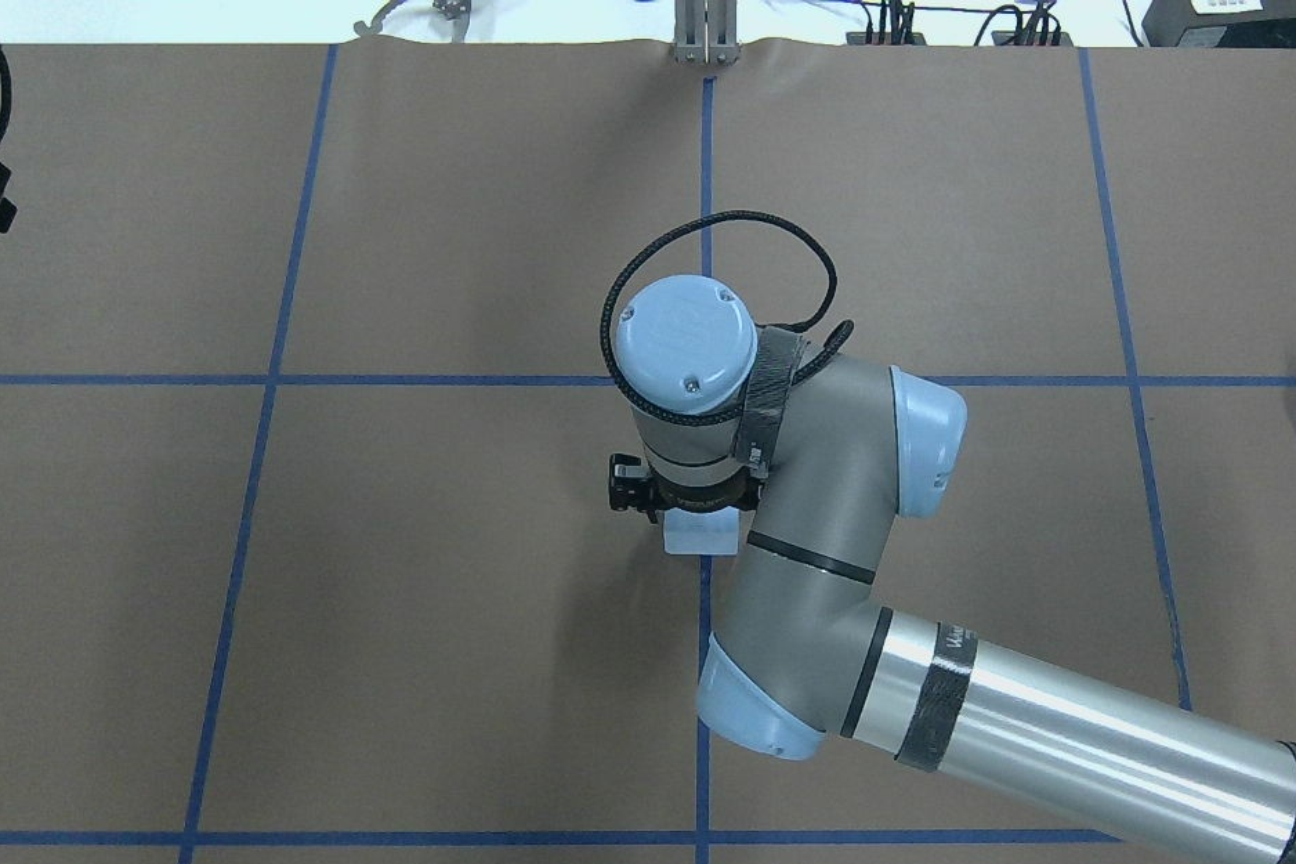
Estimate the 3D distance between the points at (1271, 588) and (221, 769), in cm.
88.2
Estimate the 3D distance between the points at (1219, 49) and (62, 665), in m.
1.277
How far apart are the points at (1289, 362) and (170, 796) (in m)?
1.046
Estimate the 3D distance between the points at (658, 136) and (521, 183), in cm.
14.9
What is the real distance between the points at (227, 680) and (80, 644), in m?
0.127
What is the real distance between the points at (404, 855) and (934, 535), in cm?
50.8
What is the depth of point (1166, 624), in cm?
82.2
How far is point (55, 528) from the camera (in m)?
0.835
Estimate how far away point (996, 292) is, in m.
0.937
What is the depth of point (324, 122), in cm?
99.5
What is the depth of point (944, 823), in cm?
76.4
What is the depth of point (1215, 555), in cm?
84.9
